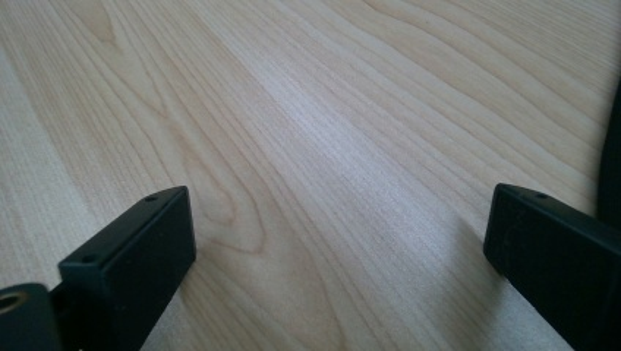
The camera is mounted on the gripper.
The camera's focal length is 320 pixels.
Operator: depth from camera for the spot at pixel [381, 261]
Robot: That's 0.10 meters.
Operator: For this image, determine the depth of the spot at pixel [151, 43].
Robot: 0.14 meters from the camera.
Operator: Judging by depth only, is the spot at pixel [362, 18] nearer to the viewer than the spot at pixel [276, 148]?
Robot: no
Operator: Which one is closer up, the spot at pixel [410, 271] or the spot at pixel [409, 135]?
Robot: The spot at pixel [410, 271], it seems.
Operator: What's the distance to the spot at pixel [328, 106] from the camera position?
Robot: Approximately 0.12 meters.
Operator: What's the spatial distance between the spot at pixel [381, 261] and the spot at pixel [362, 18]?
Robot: 0.11 meters or so.
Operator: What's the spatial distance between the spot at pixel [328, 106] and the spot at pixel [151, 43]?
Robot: They're about 0.09 meters apart.
